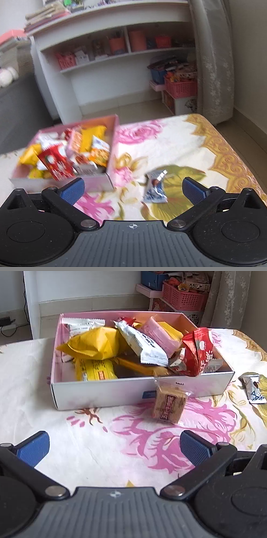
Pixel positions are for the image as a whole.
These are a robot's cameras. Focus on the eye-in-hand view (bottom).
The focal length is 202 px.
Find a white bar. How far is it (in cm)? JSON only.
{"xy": [143, 344], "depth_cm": 24.5}
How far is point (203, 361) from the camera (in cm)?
21.3
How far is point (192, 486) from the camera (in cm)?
6.1
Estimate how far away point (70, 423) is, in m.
0.233
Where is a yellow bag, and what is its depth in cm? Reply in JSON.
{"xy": [95, 344], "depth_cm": 23.2}
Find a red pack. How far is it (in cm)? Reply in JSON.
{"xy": [197, 353], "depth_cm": 20.5}
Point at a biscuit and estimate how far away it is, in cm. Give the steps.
Location: (169, 404)
Edges: (163, 420), (174, 385)
Size in pixels = sqrt((174 - 163)**2 + (420 - 385)**2) = 37 px
Real size ~ 4.4 cm
Distance = focal length * real size / size in pixels = 202 * 4.4 / 37 = 24.0 cm
